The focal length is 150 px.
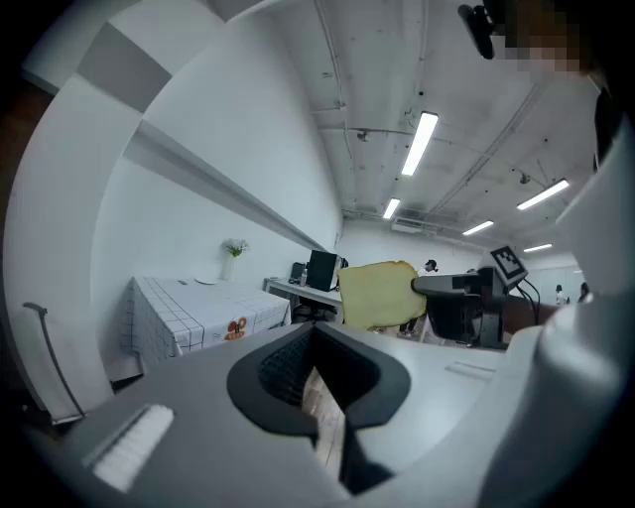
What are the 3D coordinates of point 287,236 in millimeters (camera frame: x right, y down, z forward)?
(-390, -207, 2074)

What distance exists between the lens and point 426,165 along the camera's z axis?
2.284 meters

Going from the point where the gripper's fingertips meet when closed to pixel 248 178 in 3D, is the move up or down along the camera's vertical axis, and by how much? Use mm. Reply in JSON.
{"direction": "up", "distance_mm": 605}

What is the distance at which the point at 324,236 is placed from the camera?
11.025 ft

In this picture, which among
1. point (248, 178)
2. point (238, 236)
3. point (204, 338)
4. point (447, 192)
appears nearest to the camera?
point (204, 338)

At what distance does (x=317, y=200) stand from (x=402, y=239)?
3891 mm

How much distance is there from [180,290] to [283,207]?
47.77 inches

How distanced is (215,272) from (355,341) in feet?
4.216

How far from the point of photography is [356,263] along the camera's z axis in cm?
514.1

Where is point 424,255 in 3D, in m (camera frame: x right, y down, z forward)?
(3.843, 0.148, 4.583)

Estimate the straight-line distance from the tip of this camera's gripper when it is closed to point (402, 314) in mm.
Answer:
157

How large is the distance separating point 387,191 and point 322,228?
2.059 meters

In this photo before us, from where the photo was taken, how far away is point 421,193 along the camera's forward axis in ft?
10.460

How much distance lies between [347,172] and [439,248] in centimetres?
433.0

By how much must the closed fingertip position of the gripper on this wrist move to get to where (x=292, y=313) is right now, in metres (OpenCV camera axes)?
(-0.434, 1.105, 2.553)

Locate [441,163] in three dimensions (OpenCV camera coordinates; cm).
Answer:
(238.7, -167.3, 208.5)

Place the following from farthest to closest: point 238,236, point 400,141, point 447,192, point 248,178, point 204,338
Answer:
1. point 447,192
2. point 400,141
3. point 238,236
4. point 248,178
5. point 204,338

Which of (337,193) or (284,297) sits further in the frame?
(337,193)

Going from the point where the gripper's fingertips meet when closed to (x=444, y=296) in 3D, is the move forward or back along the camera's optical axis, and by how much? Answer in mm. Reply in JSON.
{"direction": "forward", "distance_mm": 64}

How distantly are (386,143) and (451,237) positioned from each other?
421.5cm

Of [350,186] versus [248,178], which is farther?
[350,186]

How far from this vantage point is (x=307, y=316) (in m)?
2.526

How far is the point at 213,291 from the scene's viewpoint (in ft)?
2.589

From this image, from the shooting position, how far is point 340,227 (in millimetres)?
5166

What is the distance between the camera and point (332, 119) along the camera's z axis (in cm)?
172.4

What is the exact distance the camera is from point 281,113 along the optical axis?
110.1 centimetres

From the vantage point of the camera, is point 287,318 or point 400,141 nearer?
point 287,318
